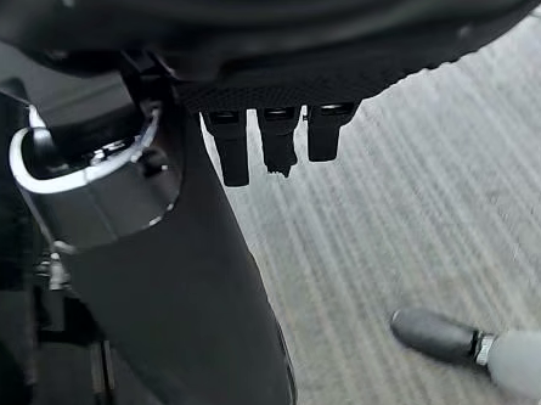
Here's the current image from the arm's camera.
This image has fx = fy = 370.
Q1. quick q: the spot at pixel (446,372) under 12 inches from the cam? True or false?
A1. false

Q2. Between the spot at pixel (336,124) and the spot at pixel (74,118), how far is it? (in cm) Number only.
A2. 8.4

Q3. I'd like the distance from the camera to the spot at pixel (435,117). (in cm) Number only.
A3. 82.7

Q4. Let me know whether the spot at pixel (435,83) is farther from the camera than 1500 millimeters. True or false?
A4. false

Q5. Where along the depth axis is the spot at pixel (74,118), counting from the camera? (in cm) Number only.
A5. 5.6

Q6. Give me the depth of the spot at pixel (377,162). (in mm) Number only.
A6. 782

